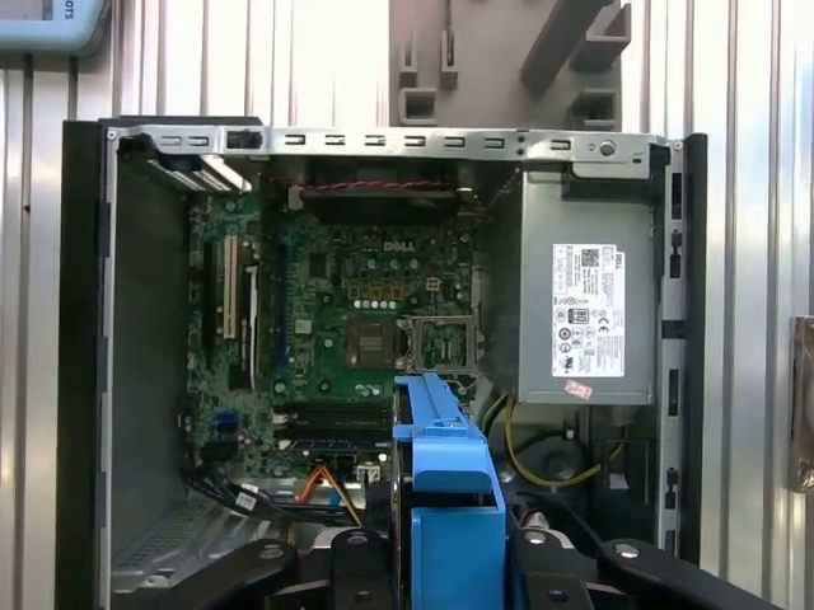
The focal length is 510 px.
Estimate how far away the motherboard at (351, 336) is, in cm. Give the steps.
Actual size ≈ 24.5 cm
Opposite edges: (189, 333), (476, 339)
Size in the image = √((476 - 189)² + (339 - 333)²) = 287 px
Distance from the camera = focal length × actual size / size in the image = 510 × 24.5 / 287 = 43.5 cm
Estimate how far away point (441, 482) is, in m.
0.118
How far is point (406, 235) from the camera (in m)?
0.436
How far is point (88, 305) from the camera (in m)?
0.276
